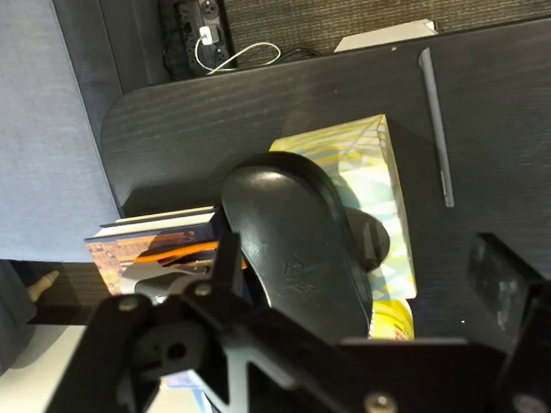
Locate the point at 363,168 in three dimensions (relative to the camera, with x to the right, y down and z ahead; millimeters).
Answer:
(59, -25, 284)

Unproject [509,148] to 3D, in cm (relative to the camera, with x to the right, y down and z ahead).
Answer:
(21.2, -5.3, 37.9)

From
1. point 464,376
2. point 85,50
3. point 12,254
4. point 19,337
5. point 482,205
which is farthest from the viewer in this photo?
point 19,337

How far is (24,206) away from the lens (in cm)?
92.6

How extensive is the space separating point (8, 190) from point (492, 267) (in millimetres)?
1011

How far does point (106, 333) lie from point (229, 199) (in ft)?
0.601

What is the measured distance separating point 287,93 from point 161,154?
0.159 meters

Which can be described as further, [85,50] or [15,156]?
[15,156]

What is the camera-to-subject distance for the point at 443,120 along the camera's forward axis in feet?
1.250

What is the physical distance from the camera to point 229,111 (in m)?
0.423

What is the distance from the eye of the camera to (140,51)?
1.003 metres

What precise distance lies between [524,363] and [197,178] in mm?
414

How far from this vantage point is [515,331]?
0.129 m

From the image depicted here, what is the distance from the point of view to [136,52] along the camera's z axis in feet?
3.212

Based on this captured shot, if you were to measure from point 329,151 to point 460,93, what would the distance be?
0.139m

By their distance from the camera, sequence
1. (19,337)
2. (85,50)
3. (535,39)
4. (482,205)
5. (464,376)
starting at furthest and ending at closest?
(19,337), (85,50), (482,205), (535,39), (464,376)

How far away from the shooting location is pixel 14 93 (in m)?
0.803

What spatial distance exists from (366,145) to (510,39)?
155mm

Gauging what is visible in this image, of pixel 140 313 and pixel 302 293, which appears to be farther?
pixel 302 293

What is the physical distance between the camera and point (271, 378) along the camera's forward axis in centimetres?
8.3

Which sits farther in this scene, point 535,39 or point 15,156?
point 15,156

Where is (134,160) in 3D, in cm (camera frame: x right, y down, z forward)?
(-15.9, -5.2, 47.6)

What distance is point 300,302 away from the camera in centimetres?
29.3
